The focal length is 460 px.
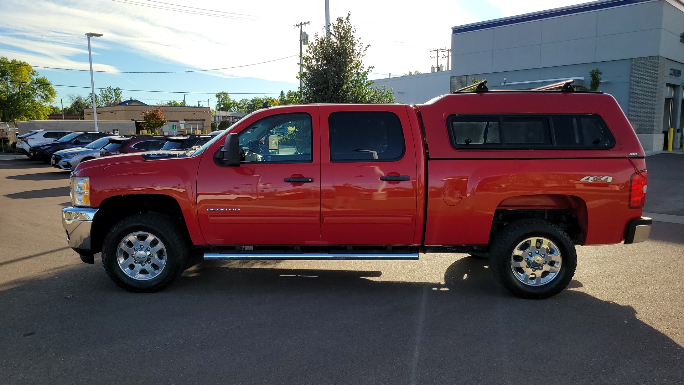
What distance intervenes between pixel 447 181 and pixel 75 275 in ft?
15.3

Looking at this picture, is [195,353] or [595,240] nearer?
[195,353]

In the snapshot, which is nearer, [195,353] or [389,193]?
[195,353]

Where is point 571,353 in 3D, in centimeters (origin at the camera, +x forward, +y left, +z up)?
(373, -186, -131)

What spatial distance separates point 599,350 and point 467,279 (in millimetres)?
2034

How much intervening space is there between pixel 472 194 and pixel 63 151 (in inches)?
747

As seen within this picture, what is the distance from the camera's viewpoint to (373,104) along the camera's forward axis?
512 centimetres

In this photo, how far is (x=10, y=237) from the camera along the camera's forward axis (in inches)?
304

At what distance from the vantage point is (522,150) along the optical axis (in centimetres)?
493

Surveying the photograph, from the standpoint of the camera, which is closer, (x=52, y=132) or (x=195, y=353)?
(x=195, y=353)

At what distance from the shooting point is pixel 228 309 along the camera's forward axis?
466 centimetres

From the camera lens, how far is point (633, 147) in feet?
16.1

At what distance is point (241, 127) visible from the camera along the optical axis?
16.6ft

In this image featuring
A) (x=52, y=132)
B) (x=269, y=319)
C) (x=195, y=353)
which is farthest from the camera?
(x=52, y=132)

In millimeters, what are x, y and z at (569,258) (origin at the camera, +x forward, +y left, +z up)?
(4926, -2429, -710)

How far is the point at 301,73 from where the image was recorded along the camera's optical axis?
41.9 feet

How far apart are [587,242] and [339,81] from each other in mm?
8597

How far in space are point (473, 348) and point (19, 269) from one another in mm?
5660

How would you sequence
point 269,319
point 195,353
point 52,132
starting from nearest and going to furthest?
point 195,353 → point 269,319 → point 52,132

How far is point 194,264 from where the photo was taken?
6.29 metres

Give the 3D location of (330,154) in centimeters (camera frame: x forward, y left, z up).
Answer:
(497, 12, 41)

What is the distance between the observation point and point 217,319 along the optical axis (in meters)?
4.42

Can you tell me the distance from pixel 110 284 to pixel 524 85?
1033 inches
